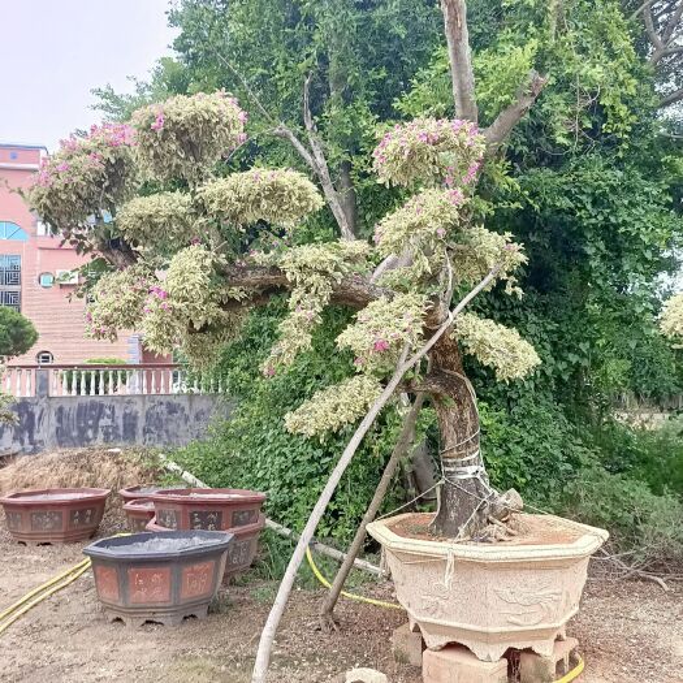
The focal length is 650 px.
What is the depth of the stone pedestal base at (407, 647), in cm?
287.7
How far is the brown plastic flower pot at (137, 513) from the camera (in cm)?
499.6
